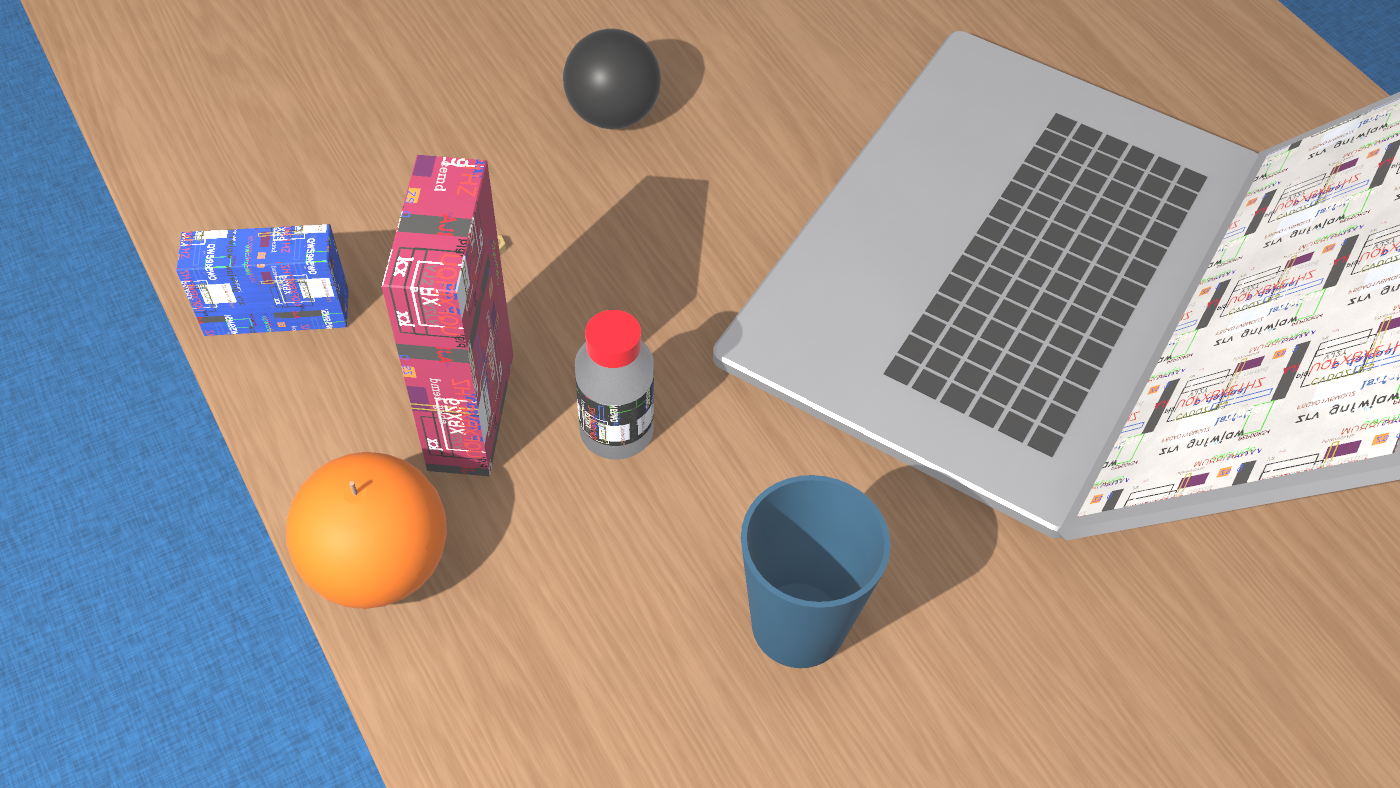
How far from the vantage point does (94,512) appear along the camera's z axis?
182.0 cm

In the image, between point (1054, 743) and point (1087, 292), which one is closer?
point (1054, 743)

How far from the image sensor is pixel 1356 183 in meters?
0.846

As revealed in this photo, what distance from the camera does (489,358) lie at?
2.606 ft

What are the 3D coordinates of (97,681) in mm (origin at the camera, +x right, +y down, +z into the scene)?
(-714, 341, 1692)

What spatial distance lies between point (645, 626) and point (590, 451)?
117 mm

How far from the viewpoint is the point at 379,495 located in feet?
2.408

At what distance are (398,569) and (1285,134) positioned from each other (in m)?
0.687

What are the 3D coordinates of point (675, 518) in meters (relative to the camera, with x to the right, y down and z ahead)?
(-0.014, 0.071, 0.818)

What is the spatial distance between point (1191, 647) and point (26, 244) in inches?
71.65

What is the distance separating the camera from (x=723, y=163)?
97.5 cm

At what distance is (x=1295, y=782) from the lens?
0.740m

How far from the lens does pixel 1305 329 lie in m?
0.769

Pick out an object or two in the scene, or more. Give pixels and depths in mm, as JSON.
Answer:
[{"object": "box", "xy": [451, 313], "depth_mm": 702}, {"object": "ball", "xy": [612, 78], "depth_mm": 938}]

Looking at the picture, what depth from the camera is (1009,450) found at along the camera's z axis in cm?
83.6

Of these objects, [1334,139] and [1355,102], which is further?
[1355,102]

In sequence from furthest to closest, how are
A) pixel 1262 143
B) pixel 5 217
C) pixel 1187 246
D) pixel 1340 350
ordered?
pixel 5 217 > pixel 1262 143 > pixel 1187 246 > pixel 1340 350

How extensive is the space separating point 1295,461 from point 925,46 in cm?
47.5
